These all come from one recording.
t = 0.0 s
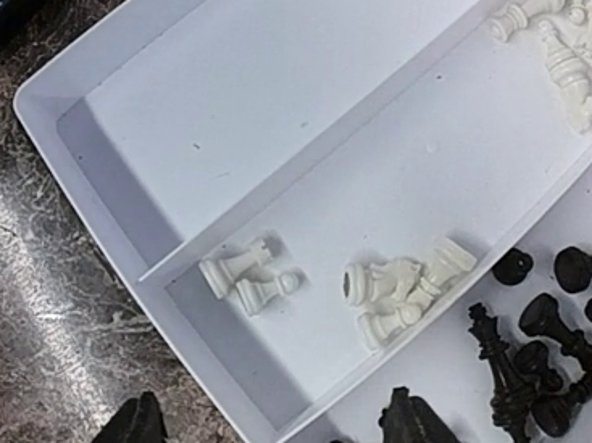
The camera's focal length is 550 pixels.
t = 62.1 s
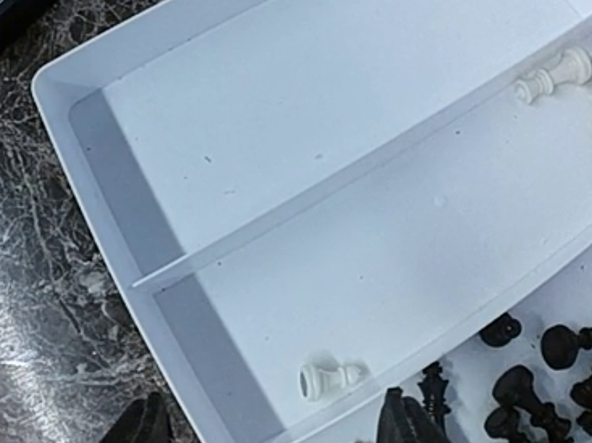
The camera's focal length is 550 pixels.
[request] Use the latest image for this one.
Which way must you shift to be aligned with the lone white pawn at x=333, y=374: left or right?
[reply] Right.
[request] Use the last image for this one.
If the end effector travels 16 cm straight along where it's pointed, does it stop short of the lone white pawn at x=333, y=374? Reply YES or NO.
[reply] NO.
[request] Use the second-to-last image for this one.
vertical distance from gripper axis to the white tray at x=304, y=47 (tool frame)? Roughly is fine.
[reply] 2 cm up.
